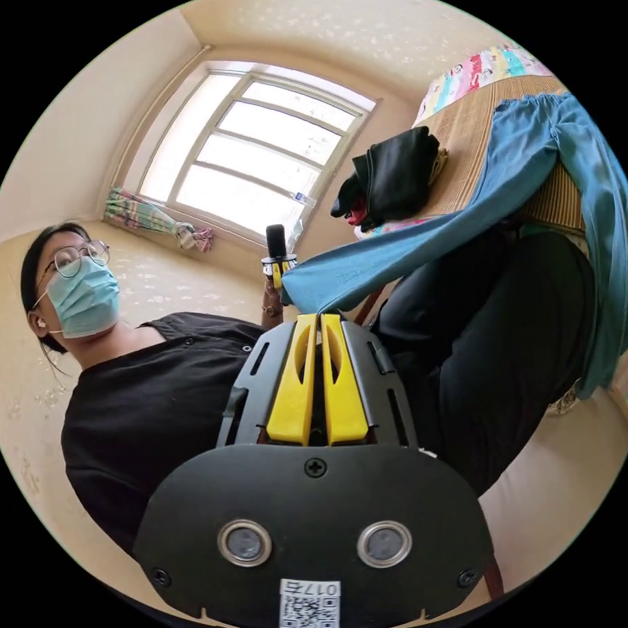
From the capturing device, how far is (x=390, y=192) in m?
0.659

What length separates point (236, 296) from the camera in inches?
58.05

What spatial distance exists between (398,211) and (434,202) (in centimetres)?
15.8

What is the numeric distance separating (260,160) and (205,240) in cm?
108.9

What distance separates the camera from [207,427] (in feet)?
0.610

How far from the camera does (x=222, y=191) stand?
1.772m

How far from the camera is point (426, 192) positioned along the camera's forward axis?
0.596 metres

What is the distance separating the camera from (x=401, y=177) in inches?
23.68

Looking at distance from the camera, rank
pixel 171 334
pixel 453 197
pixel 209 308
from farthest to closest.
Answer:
pixel 209 308, pixel 453 197, pixel 171 334

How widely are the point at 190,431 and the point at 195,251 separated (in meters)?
2.078

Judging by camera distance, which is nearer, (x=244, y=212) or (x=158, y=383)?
(x=158, y=383)

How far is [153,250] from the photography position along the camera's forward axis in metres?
1.442

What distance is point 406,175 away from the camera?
23.07 inches

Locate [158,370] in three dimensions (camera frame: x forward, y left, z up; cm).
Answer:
(23.6, 24.6, -8.7)

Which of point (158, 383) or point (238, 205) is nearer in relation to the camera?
point (158, 383)

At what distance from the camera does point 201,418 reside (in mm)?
191

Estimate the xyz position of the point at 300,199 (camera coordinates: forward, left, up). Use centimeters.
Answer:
(179.4, 14.0, 118.5)

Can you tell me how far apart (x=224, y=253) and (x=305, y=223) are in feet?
2.915

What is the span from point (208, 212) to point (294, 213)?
1.005 m

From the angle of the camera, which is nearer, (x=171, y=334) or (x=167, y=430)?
(x=167, y=430)

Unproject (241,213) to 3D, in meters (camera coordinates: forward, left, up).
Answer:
(1.886, 0.803, 1.122)

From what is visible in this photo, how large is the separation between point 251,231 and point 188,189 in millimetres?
1000

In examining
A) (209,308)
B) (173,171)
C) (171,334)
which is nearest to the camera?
(171,334)
